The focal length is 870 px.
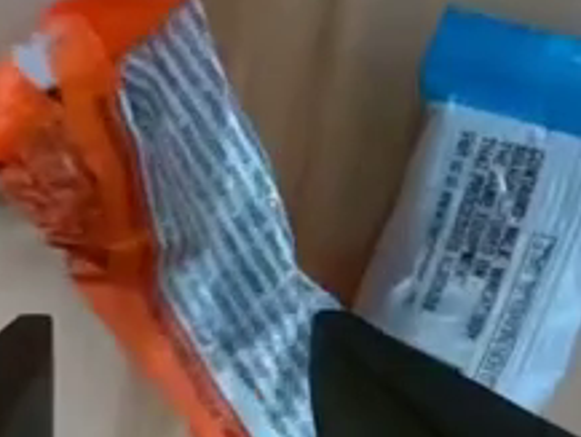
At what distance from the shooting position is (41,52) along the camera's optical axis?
10.7cm

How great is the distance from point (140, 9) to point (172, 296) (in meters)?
0.037

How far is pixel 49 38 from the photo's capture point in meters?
0.106

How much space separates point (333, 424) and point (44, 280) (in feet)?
0.193

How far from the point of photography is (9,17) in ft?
0.405

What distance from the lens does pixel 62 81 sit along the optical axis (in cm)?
10.8

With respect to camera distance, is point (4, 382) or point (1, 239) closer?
point (4, 382)

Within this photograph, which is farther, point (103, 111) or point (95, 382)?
point (95, 382)

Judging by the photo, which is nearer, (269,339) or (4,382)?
(4,382)

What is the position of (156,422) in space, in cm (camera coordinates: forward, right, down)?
(14.8, -2.3, 3.5)

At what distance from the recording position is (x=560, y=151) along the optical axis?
5.00 inches

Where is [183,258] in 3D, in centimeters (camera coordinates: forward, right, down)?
(11.4, -1.4, 0.5)

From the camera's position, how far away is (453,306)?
0.133m

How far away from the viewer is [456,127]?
0.125 meters

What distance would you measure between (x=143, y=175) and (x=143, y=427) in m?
0.057

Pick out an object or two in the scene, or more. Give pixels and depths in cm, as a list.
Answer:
- orange-wrapped candy [145,261]: 11.3 cm
- slim blue-and-white bar [507,210]: 12.9 cm

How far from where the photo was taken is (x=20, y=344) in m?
0.090
